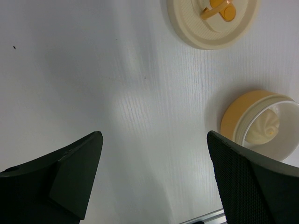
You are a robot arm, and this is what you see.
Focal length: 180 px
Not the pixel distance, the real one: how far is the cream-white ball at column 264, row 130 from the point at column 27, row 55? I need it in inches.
Estimated: 12.7 in.
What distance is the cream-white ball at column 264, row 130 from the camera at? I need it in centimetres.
Depth: 26.4 cm.
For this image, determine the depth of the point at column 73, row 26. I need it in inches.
It's 8.0 in away.
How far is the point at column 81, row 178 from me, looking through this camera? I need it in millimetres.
109 mm from the camera.
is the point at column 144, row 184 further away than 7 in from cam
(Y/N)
Y.
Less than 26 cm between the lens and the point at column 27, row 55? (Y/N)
Y.
